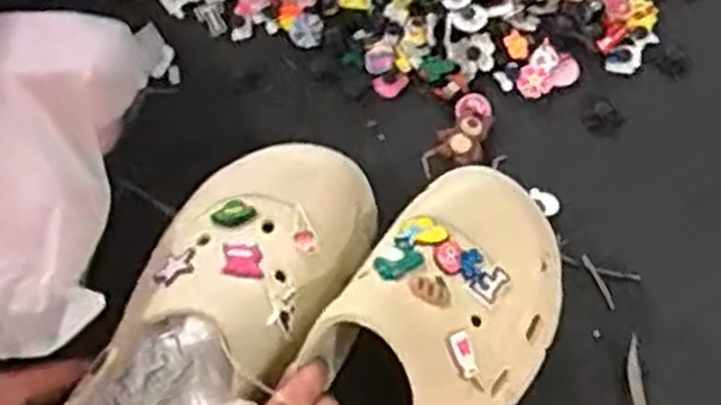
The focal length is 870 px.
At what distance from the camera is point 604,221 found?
1.960 ft

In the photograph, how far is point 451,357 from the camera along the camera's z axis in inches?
18.92

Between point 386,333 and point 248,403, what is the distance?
7.8 cm

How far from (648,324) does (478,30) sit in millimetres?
247

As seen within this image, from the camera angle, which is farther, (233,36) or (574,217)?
(233,36)

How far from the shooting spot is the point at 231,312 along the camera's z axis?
48.6 cm

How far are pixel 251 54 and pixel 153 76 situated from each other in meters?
0.075

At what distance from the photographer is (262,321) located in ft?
1.590

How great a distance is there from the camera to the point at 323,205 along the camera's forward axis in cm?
53.9

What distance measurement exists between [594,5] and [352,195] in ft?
0.850

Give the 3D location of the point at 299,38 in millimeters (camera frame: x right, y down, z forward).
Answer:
(-46, -127, 668)

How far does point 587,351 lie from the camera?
1.838ft

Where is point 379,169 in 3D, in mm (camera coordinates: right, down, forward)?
(15, -24, 634)

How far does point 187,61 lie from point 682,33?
0.382 meters

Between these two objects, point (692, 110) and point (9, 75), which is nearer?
point (9, 75)

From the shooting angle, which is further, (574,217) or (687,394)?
(574,217)

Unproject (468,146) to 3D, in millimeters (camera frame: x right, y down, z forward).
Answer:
(79, -41, 627)

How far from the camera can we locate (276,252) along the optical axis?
516 mm

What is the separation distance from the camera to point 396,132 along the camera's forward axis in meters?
0.640

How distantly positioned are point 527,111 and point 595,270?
5.15 inches

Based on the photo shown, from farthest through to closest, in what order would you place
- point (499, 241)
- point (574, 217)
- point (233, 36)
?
point (233, 36), point (574, 217), point (499, 241)

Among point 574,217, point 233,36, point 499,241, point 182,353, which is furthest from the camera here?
point 233,36

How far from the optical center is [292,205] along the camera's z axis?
534 millimetres
